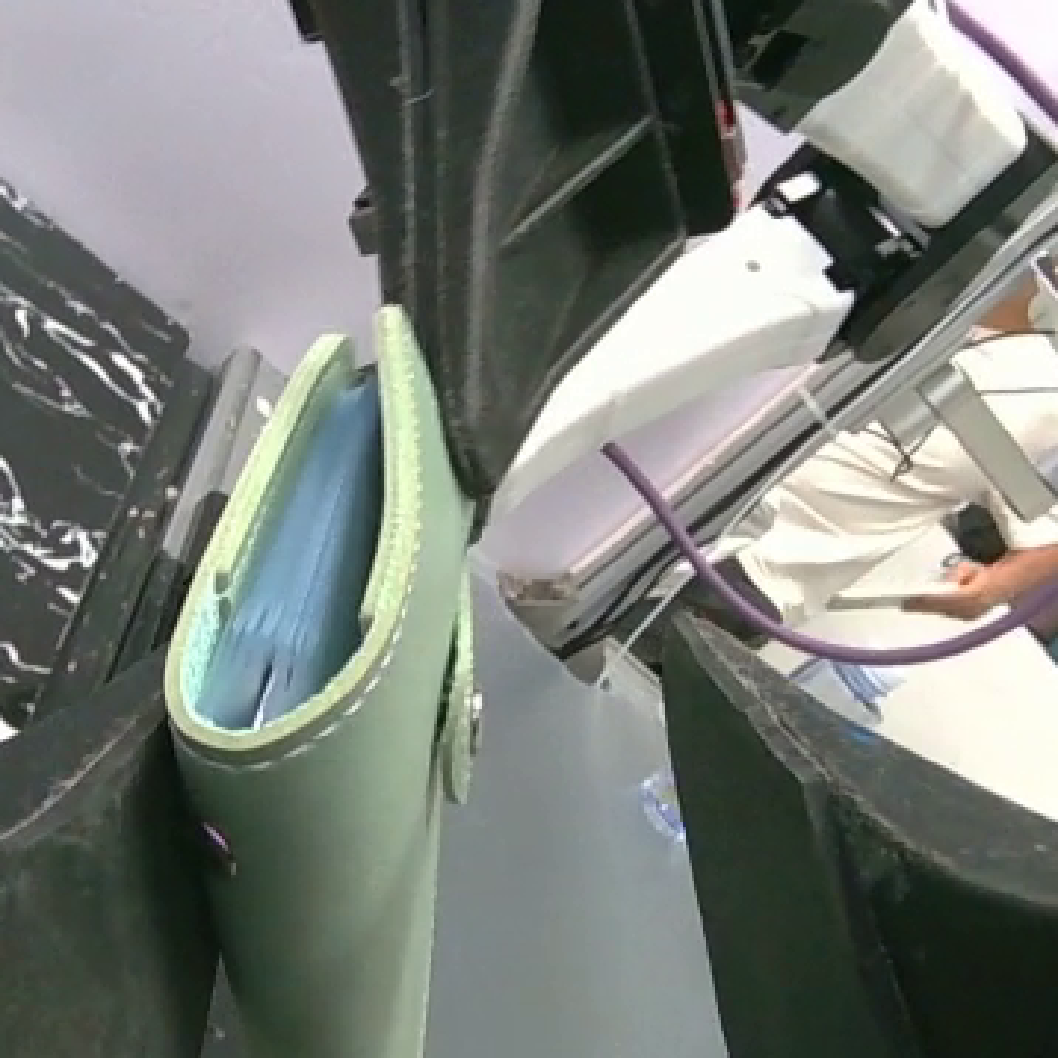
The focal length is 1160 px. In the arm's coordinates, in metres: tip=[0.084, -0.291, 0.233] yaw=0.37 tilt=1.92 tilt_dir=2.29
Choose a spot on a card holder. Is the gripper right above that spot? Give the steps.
Card holder: at (335, 787)
Where the gripper would land: below the picture
Offset right in the picture ≈ -0.012 m
Offset up in the picture ≈ -0.039 m (as if seen from straight overhead; perspective puts the point's pixel above the landing spot)
Picture right, in the arm's axes = (cos(yaw), sin(yaw)) = (cos(0.37), sin(0.37)) = (0.932, 0.362)
Picture up, in the arm's axes = (-sin(yaw), cos(yaw)) = (-0.362, 0.932)
Move = offset right × picture right + offset up × picture up = -0.012 × (0.932, 0.362) + (-0.039) × (-0.362, 0.932) = (0.003, -0.041) m
New position = tip + move = (0.084, -0.291) + (0.003, -0.041) = (0.087, -0.332) m
Length of the move = √(0.003² + (-0.041)²) = 0.041 m
Lined up (within 0.02 m)? 0.041 ≥ 0.02, so no
